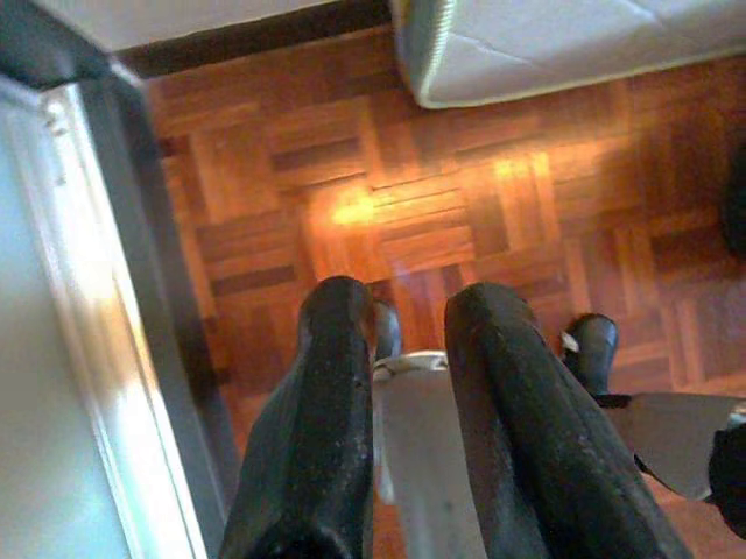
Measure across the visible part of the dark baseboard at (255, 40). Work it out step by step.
Actual size ~ 4.2 cm
Opposite edges: (251, 22), (258, 53)
Apparent size = sqrt((258 - 251)**2 + (53 - 22)**2) = 32 px
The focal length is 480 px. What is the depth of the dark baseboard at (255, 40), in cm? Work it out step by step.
Depth = focal length * actual size / apparent size = 480 * 4.2 / 32 = 63.0 cm
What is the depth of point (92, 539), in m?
0.527
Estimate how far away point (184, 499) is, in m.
0.607
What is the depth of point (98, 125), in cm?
57.0
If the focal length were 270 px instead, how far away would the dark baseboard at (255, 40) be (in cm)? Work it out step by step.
Depth = focal length * actual size / apparent size = 270 * 4.2 / 32 = 35.4 cm
